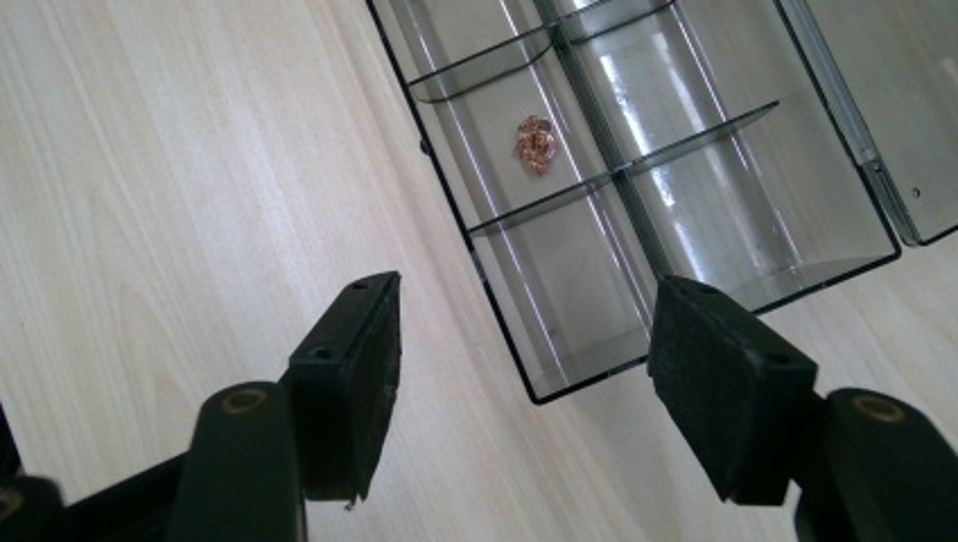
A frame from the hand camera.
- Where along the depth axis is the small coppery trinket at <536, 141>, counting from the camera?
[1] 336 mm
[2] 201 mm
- 2
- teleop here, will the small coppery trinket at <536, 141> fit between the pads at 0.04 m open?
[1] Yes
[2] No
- 1
